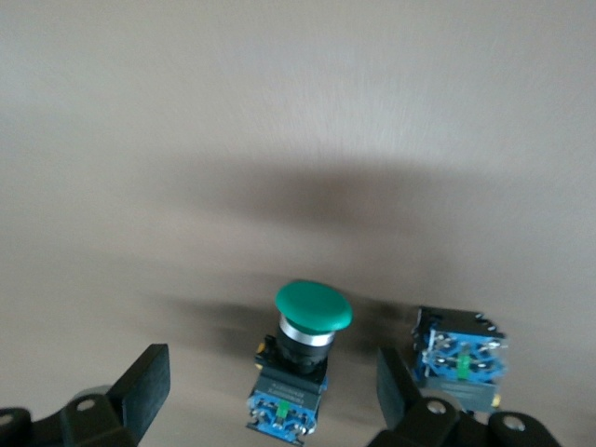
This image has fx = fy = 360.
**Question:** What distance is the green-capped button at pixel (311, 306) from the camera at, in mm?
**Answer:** 174 millimeters

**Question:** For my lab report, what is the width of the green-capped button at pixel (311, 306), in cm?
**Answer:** 3.6 centimeters

